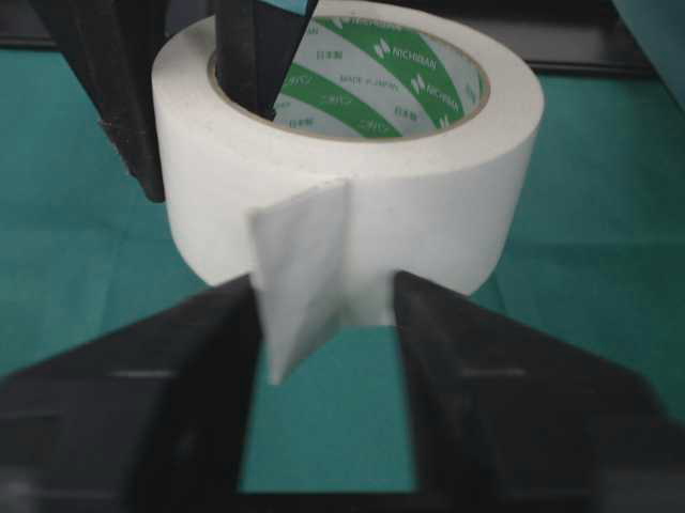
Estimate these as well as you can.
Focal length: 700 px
**Point to the duct tape.**
353,182

**What is the distance between the camera and the surface at 185,131, in cm?**
The camera is 16 centimeters from the surface at 185,131.

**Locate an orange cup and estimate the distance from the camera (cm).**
No orange cup in view, so I can't say.

